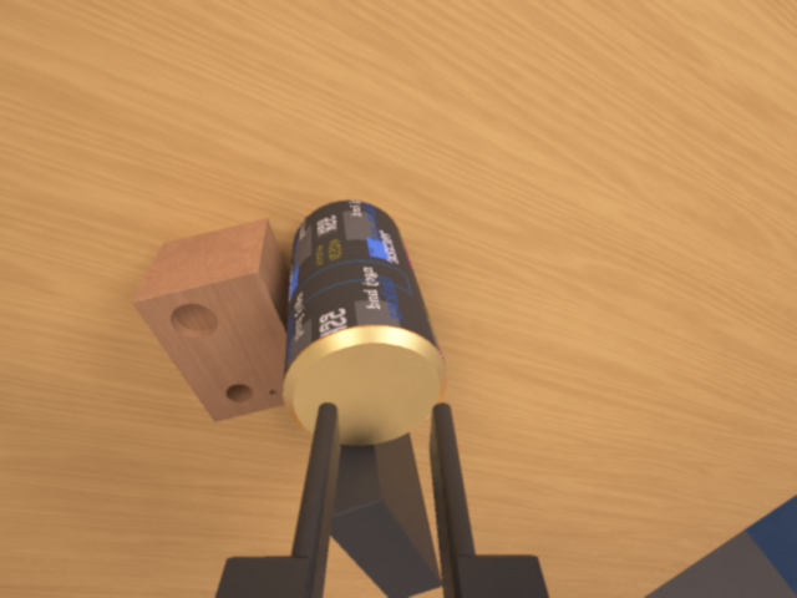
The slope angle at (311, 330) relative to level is 90°.
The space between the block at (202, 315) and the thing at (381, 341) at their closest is 0.006 m.
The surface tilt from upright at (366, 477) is 0°.
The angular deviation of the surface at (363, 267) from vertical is 0°.
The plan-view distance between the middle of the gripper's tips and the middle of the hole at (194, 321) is 0.088 m.
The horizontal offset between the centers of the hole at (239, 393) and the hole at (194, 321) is 0.054 m.
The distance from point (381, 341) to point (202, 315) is 0.113 m.
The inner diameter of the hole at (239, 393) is 0.015 m.
